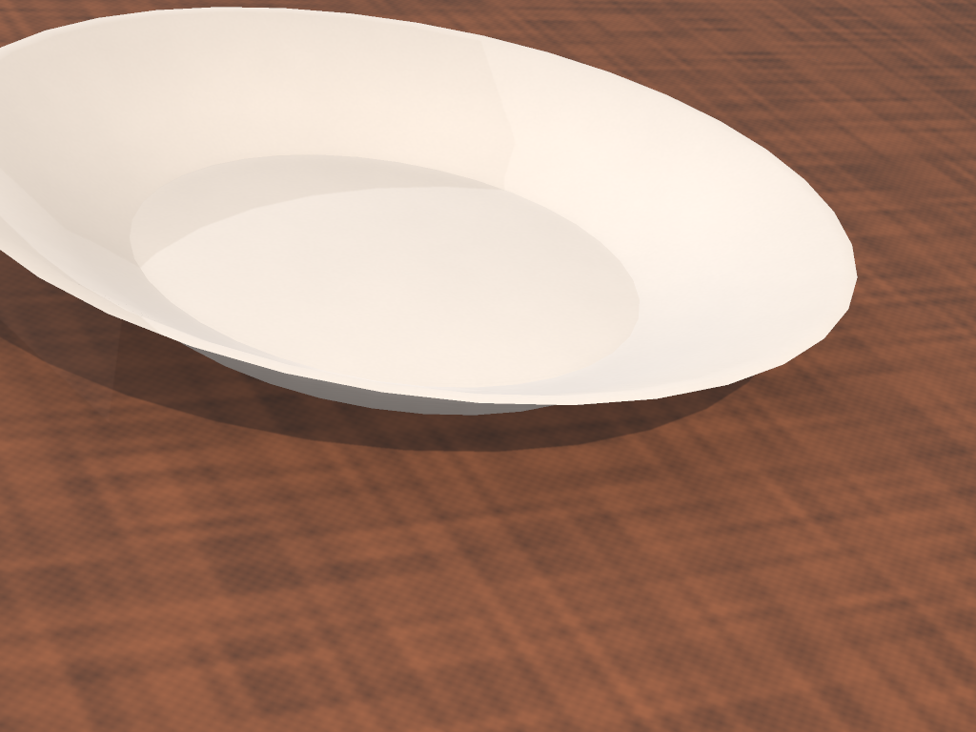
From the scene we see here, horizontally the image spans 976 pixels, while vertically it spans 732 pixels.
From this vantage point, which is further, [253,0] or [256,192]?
[253,0]

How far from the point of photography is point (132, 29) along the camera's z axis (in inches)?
18.34

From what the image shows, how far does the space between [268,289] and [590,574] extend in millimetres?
97

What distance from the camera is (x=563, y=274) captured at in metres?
0.436

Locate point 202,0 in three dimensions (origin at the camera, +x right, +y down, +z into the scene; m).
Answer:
(-0.075, -0.095, 0.556)

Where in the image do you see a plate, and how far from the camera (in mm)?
(406, 211), 450 mm

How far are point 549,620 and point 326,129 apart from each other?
0.176 metres

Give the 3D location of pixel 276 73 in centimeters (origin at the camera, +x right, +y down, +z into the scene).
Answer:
(-4.7, -6.6, 47.8)

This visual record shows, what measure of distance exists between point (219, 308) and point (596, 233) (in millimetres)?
96

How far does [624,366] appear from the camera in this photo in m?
0.396

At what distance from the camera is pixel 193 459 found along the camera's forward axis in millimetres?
355

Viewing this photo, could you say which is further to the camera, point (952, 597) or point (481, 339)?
point (481, 339)

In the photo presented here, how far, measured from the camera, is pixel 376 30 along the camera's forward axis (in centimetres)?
49.3

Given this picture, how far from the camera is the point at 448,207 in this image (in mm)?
455

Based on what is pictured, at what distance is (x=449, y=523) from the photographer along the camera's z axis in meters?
0.351

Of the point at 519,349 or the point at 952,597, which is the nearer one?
the point at 952,597

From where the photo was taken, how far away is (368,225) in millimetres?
440

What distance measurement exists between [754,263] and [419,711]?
6.17 inches
